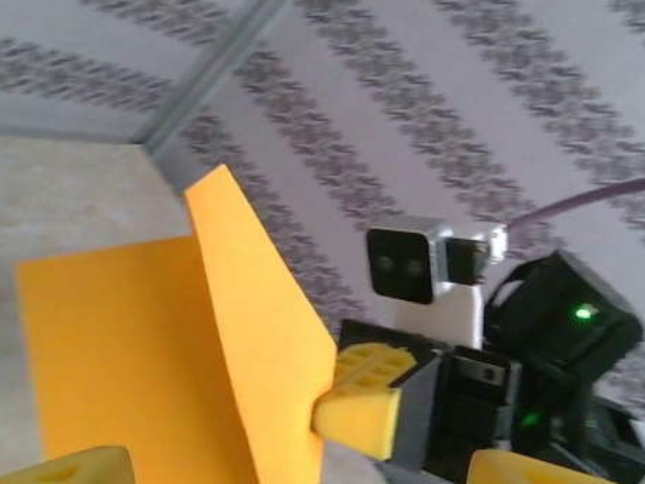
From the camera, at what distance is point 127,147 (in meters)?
0.828

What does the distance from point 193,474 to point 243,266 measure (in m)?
0.094

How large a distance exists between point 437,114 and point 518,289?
1.489ft

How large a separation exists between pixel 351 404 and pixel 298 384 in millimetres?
26

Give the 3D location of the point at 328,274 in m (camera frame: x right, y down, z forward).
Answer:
(0.009, 0.049, 0.832)

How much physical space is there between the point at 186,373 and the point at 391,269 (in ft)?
0.410

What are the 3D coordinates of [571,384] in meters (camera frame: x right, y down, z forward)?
(0.150, 0.086, 0.340)

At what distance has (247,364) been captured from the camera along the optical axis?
0.216 meters

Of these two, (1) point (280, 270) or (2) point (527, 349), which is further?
(2) point (527, 349)

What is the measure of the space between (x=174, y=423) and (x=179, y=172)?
2.386 ft

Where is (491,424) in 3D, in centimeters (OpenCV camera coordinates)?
(8.2, 8.9, 27.3)

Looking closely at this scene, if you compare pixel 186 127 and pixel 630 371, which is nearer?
pixel 630 371

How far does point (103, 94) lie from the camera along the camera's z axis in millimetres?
761

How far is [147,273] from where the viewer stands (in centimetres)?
22.3

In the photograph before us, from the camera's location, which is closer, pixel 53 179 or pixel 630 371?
pixel 53 179

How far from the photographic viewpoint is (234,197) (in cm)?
20.7

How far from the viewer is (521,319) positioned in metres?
0.337

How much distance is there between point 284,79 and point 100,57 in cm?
25.7

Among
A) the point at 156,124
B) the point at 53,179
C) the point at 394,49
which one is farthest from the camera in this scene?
the point at 156,124

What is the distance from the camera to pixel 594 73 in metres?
0.684

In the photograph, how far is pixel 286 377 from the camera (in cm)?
23.0

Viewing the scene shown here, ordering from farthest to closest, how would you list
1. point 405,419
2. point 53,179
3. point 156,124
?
point 156,124, point 53,179, point 405,419

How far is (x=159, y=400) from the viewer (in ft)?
0.745
